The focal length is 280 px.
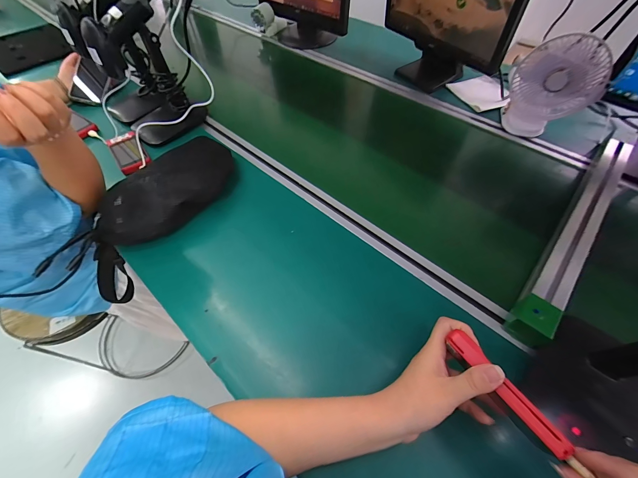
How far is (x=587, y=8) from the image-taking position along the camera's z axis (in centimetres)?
50.9

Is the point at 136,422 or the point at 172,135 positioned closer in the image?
the point at 136,422

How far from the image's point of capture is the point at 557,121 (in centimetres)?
69.9

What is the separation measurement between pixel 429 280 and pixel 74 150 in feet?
1.871

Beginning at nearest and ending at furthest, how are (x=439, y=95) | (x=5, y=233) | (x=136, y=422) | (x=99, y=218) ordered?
(x=136, y=422) < (x=5, y=233) < (x=99, y=218) < (x=439, y=95)

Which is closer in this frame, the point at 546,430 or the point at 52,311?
the point at 546,430

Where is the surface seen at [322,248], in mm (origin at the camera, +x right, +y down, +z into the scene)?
(6, 16, 483)

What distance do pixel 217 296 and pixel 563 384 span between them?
0.477 metres

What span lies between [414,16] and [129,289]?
3.021ft

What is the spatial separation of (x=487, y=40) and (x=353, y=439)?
2.543 feet

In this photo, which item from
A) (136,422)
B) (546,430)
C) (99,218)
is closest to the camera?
(546,430)

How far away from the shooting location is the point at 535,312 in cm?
36.0

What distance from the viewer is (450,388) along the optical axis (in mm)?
260

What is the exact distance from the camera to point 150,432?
9.58 inches

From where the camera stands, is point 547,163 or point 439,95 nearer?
point 547,163

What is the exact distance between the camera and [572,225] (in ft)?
1.432

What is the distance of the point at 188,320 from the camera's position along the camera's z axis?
0.406 meters

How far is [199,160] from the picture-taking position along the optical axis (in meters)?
0.513

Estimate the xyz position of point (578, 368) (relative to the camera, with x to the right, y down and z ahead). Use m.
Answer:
(0.317, 0.158, 0.336)

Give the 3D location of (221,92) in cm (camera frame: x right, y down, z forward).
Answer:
(-55.0, -82.6, 154.8)

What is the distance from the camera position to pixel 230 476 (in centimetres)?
20.2

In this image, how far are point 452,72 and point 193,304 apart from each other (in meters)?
0.843

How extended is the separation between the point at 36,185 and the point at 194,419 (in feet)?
1.414
